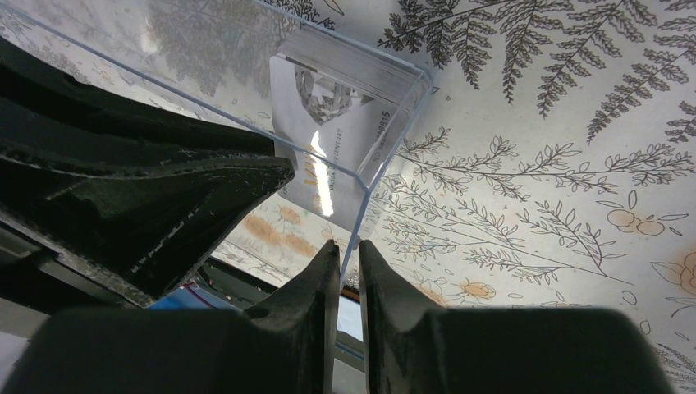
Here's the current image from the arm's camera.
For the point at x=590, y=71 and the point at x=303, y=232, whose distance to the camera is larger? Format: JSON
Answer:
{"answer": "point at x=303, y=232"}
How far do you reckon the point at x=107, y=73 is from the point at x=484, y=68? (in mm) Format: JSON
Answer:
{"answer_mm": 249}
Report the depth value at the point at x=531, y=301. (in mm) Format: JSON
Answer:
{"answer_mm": 204}
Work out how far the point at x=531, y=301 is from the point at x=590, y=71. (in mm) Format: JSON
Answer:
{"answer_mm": 141}
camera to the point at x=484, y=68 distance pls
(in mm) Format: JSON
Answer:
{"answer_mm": 123}
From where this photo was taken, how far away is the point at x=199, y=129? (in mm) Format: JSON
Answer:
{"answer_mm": 139}
